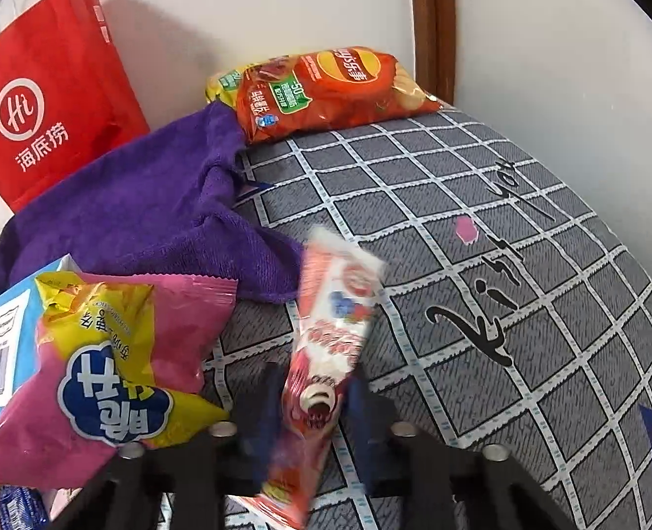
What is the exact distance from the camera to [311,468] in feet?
0.286

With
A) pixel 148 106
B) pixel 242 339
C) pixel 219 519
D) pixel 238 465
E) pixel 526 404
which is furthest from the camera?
pixel 148 106

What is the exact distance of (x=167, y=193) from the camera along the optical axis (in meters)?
0.233

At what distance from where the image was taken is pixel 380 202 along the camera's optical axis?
193 mm

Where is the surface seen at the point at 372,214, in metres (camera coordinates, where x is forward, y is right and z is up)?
(0.186, 0.029, 0.032)

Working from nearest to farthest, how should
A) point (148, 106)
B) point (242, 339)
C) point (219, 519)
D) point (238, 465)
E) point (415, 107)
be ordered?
point (219, 519)
point (238, 465)
point (242, 339)
point (415, 107)
point (148, 106)

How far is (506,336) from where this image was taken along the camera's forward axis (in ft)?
0.408

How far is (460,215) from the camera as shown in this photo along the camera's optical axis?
0.181 meters

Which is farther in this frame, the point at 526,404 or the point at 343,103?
the point at 343,103

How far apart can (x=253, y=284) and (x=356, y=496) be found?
0.110 metres

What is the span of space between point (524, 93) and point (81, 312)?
501 mm

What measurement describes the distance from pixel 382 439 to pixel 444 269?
106 mm

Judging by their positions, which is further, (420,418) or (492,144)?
(492,144)

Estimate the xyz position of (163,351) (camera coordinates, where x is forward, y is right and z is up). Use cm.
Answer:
(9.7, -6.0, -3.1)

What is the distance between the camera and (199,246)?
0.469 feet

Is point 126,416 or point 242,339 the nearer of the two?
point 126,416

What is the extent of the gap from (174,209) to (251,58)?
0.309m

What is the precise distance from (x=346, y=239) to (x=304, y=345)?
8.6 cm

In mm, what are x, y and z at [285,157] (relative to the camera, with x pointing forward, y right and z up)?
(242, -33, 91)

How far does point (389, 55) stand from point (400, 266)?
9.94 inches

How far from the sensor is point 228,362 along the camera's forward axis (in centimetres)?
13.3

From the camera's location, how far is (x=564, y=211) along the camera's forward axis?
18.0 cm

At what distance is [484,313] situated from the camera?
0.439 feet
